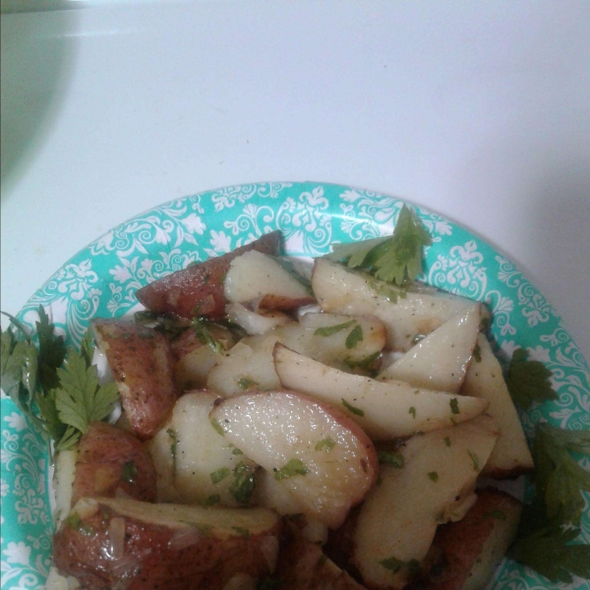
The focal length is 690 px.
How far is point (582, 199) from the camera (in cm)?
27.1
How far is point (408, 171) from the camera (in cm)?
29.9
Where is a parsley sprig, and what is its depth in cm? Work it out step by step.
Position in the image: (388, 251)
Edges: (326, 258), (431, 239)
Apparent size = sqrt((431 - 326)^2 + (258 - 239)^2) = 107 px
Physical size ≈ 4.0 cm
Distance from the camera = focal length * physical size / apparent size = 690 * 4.0 / 107 = 25.8 cm
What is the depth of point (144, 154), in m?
0.331
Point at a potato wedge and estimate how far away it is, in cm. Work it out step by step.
Position in the image: (375, 397)
Edges: (276, 372), (477, 415)
Apparent size = sqrt((477 - 276)^2 + (415 - 372)^2) = 206 px
Physical size ≈ 6.9 cm
Distance from the camera = focal length * physical size / apparent size = 690 * 6.9 / 206 = 23.1 cm
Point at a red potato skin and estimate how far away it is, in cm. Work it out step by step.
Position in the image: (200, 284)
Edges: (150, 310), (279, 242)
Apparent size = sqrt((279 - 150)^2 + (310 - 242)^2) = 146 px
Physical size ≈ 5.7 cm
Distance from the camera = focal length * physical size / apparent size = 690 * 5.7 / 146 = 26.9 cm
